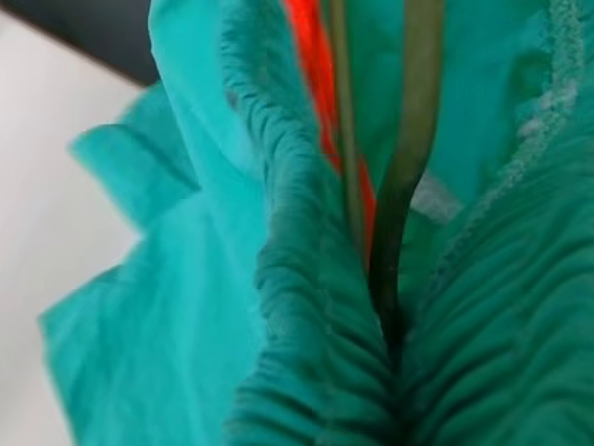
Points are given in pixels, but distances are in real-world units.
**Question:** Estimate the distance that separates the point at (439,395) and the point at (587,4).
**Answer:** 8.3 centimeters.

**Question:** What's the camera depth reading for the point at (107,148)?
**Answer:** 26.2 centimeters.

**Question:** Report the point-to-point distance between the point at (271,258) and the point at (7,391).
**Answer:** 25.0 centimeters.

**Question:** Let me know the depth of the point at (439,395).
**Answer:** 7.4 centimeters.

**Question:** How far is the point at (7,391) from me, looking through this camera?
**Answer:** 27.2 centimeters.

**Question:** Estimate the real-world distance between the point at (250,438) and the point at (107,148).
**Answer:** 22.0 centimeters.

**Question:** closer one? the point at (239,414) / the point at (587,4)
**Answer:** The point at (239,414).

**Question:** how far away is the point at (250,438) from the camera in this shot
**Answer:** 6.7 centimeters.

